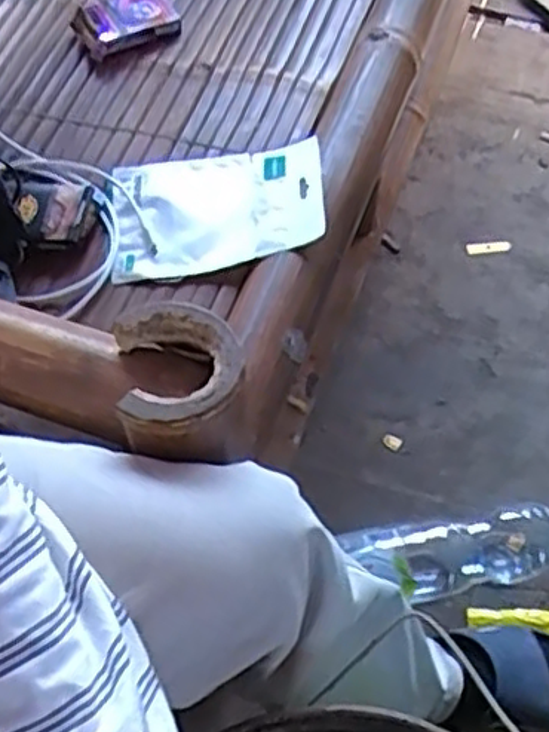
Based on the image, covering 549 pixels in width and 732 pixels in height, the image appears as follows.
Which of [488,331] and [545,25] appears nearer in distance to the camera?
[488,331]

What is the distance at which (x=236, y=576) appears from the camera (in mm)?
472

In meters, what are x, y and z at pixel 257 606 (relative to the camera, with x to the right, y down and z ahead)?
(-0.010, 0.135, 0.481)

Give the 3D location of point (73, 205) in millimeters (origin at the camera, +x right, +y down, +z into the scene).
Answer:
(-180, -143, 785)

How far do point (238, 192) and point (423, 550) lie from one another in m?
0.428

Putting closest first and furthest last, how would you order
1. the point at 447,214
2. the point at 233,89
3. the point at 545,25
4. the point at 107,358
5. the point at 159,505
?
the point at 159,505, the point at 107,358, the point at 233,89, the point at 447,214, the point at 545,25

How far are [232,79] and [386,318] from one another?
1.284ft

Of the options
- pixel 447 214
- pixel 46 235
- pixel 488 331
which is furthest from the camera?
pixel 447 214

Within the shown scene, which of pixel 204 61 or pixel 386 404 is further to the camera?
pixel 386 404

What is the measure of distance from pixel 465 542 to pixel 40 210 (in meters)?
0.553

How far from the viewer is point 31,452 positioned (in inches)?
18.59

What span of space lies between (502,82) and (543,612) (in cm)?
84.0

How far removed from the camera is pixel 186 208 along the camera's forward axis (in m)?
0.793

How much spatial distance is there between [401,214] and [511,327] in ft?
0.745

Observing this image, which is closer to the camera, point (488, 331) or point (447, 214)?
point (488, 331)

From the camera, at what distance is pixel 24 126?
2.865 feet

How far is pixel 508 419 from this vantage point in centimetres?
105.5

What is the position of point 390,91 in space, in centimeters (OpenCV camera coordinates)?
(11.1, -26.2, 86.5)

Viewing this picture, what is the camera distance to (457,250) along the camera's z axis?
1.207 meters

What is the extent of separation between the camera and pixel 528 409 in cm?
106.1

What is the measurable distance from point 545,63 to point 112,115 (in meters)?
0.831

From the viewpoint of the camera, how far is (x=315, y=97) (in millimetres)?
875

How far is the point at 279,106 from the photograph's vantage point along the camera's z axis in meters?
0.850
